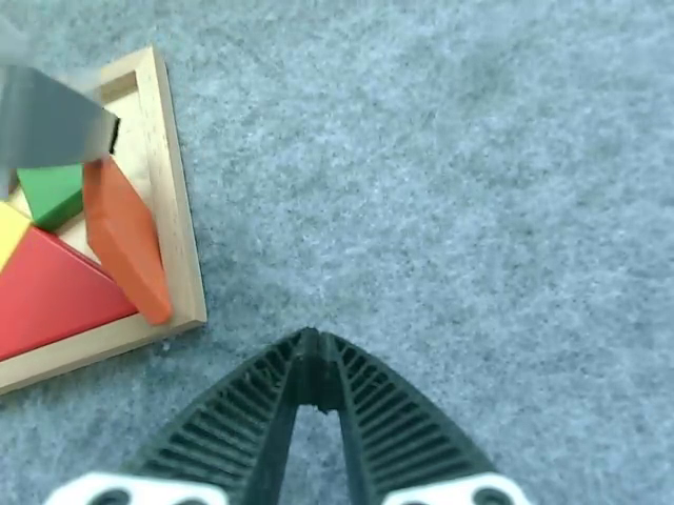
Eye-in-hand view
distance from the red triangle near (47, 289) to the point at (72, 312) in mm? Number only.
16

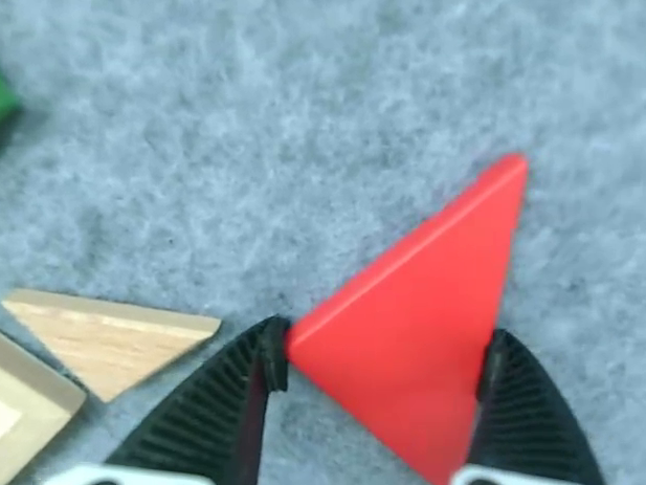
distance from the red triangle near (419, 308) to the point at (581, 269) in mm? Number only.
39

